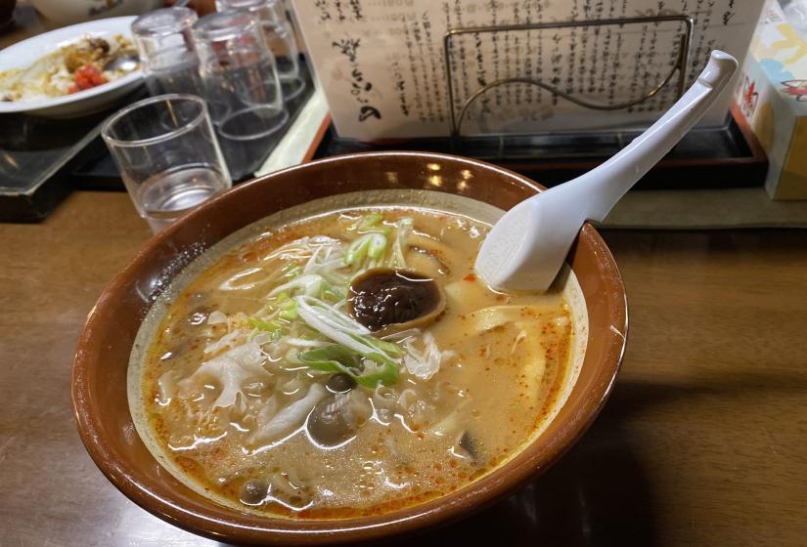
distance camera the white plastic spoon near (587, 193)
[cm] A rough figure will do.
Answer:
Along the camera's viewing axis, the white plastic spoon near (587, 193) is 38 cm out.
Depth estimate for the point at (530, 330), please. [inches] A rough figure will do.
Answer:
The point at (530, 330) appears at a camera distance of 15 in.
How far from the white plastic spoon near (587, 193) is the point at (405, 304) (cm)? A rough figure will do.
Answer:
Measured point to point, the point at (405, 304) and the white plastic spoon near (587, 193) are 10 cm apart.
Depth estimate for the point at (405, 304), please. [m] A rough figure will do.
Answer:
The camera sees the point at (405, 304) at a depth of 0.40 m.
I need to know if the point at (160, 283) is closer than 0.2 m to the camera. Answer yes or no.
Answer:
no
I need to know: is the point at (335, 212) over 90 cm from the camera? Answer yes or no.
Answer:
no
